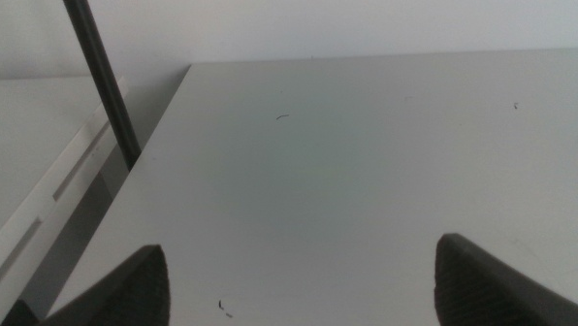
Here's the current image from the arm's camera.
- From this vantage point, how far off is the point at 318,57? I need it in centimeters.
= 62.7
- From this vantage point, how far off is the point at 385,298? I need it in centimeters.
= 29.9
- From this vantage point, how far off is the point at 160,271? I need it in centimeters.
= 11.1
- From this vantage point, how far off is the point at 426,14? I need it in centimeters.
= 57.7
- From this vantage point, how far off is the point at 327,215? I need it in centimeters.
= 36.9
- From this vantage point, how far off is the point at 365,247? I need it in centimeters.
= 33.7
